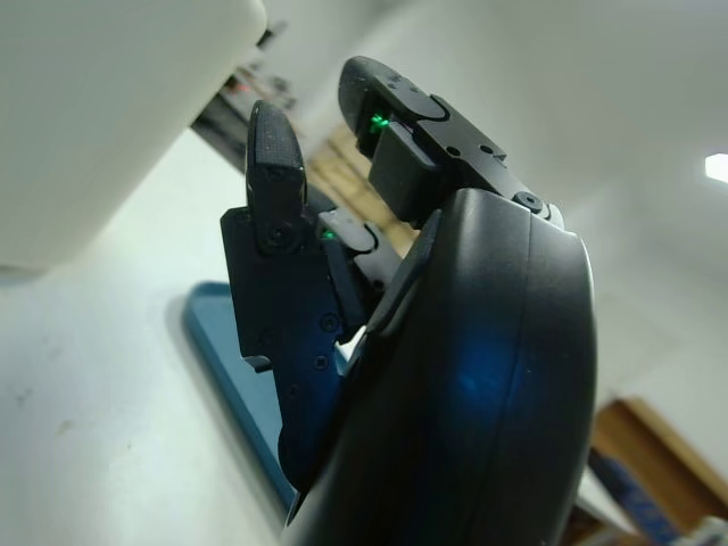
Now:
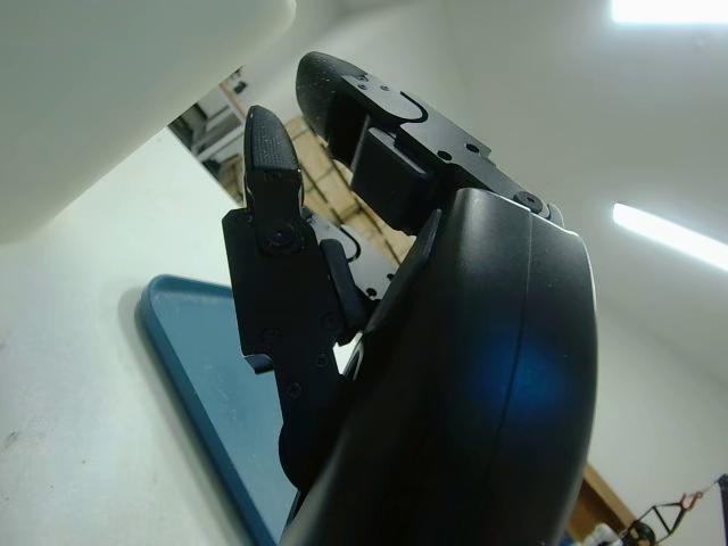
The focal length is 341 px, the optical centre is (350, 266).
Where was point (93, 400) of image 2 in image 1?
[140, 394]
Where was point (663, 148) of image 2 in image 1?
out of view
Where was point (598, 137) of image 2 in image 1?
[675, 83]
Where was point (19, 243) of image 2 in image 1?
[73, 265]
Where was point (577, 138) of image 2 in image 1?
[650, 88]
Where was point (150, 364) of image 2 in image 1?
[194, 362]
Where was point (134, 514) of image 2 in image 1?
[177, 493]
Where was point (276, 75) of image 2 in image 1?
[317, 83]
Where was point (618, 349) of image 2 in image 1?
[727, 322]
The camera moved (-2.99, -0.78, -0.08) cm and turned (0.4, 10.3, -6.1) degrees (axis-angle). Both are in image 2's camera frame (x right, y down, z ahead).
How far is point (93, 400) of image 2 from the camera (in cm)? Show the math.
Same point in image 1: (140, 394)
Lens distortion: small
Without the rotation = (140, 394) rotated by (-0.4, -10.3, 6.1) degrees = (28, 386)
Disparity in x = 28 - 93 = -65 px
Pixels from centre = 28 - 350 = -322 px
Depth = (focal length · move right - pixels from centre · move ahead) / disparity = (341 · (-2.99) - (-322) · (-0.08)) / (-65) = (-1019.59 - 25.76) / (-65) = -1045.35 / (-65) = 16.1 cm
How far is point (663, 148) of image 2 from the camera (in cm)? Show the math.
Same point in image 1: out of view, so can't triangulate
Depth ≈ 229.7 cm
